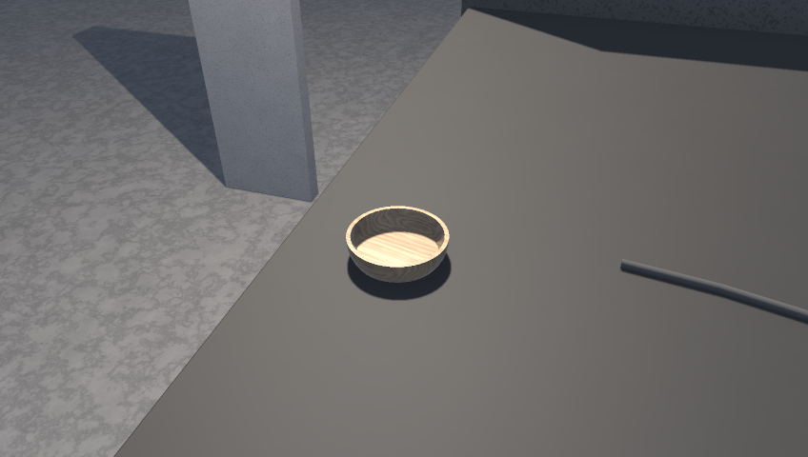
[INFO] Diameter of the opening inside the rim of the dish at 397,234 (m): 0.062
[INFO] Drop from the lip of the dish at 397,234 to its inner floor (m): 0.014
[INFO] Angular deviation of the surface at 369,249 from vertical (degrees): 90
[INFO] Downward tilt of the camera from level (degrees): 36
